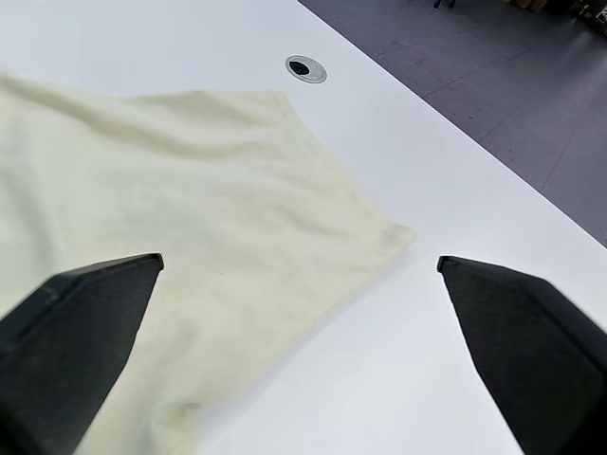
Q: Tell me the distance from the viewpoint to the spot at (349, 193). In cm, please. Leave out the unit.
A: 29.8
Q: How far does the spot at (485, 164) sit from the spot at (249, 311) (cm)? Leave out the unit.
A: 37.4
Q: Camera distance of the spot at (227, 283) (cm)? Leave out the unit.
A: 21.6
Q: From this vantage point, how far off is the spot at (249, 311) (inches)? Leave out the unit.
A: 8.3
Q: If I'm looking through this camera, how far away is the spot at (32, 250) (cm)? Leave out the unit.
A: 19.2
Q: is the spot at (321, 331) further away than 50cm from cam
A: no
